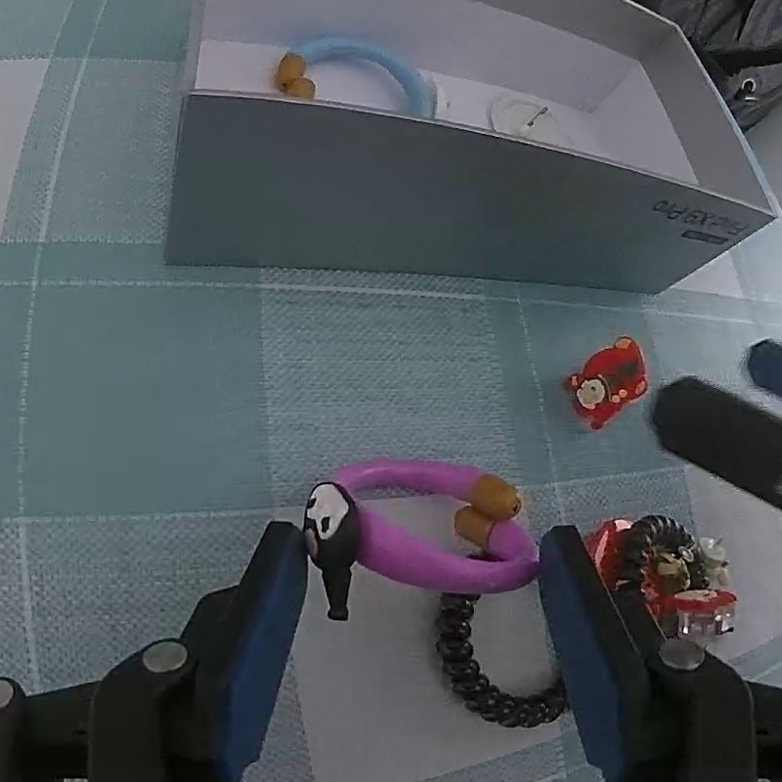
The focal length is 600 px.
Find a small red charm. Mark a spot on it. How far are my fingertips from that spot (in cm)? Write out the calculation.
Where the fingertips would meet: pixel (418, 552), depth ~ 13.1 cm
Small red charm: pixel (613, 374), depth ~ 17.6 cm
Ahead = object depth - fingertip depth = 17.6 - 13.1 = 4.5 cm
Right of the fingertips ~ 5.9 cm
Down from the fingertips ~ -4.1 cm
Distance = sqrt(ahead**2 + right**2 + down**2) = sqrt(4.5**2 + 5.9**2 + (-4.1)**2) = 8.5 cm
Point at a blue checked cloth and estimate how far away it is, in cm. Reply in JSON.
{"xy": [26, 436], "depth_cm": 11.8}
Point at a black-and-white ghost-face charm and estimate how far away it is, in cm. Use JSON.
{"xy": [330, 529], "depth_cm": 11.0}
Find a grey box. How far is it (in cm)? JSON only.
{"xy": [640, 185], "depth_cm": 14.3}
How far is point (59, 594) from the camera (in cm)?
11.1
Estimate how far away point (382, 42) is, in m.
0.189
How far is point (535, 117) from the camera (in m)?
0.221
